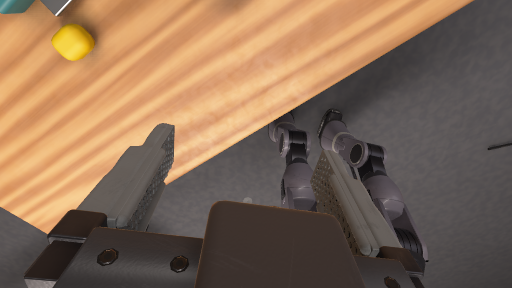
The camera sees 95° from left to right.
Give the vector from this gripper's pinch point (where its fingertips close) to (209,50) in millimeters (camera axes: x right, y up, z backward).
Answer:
(-84, 187, -297)

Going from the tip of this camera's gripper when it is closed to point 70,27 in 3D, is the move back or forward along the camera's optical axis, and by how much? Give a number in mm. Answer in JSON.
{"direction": "forward", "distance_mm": 240}

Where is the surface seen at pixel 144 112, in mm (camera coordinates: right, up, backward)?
(-243, 69, -518)

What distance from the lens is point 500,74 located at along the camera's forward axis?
1.24m

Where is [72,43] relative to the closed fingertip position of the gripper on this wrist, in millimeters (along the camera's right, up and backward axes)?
(-306, 178, -245)

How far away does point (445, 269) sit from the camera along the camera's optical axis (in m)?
2.14

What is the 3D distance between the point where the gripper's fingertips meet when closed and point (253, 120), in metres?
0.38

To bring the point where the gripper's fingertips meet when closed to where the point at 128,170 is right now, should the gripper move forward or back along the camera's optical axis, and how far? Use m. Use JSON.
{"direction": "back", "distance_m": 0.056}

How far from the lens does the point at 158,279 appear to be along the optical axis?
58 millimetres

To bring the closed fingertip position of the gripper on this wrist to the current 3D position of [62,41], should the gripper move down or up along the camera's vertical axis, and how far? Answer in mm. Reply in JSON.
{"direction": "up", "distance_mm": 181}

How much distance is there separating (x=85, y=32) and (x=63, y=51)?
0.05m

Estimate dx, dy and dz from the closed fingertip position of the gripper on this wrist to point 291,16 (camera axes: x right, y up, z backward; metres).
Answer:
(0.070, 0.238, -0.270)

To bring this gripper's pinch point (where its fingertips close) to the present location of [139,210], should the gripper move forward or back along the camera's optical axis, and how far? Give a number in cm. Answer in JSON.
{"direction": "back", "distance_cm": 5.4}

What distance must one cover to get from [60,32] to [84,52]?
0.134 ft

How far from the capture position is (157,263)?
0.200 ft

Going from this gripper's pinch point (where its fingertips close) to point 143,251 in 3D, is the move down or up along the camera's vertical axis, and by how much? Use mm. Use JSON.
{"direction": "down", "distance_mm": 21}

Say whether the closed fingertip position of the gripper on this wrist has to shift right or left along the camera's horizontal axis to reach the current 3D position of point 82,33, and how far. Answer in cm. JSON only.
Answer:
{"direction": "left", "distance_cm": 29.4}

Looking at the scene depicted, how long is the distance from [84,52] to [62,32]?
0.04 metres

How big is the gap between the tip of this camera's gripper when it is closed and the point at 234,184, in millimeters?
1456

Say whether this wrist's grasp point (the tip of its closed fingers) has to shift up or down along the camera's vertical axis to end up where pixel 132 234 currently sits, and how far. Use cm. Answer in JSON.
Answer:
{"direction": "down", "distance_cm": 1.8}
